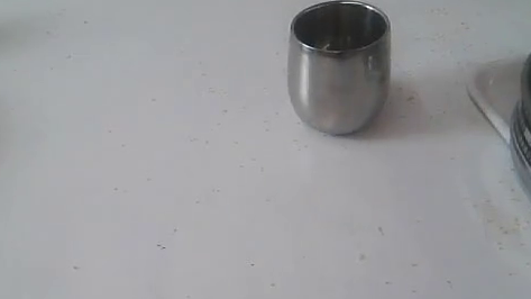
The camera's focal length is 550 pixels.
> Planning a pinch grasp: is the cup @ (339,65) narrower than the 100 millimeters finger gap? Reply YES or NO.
YES
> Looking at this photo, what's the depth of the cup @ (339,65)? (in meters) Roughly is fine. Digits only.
0.38
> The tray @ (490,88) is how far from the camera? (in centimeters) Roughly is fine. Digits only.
43
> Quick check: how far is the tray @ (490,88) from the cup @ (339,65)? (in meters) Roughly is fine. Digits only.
0.14
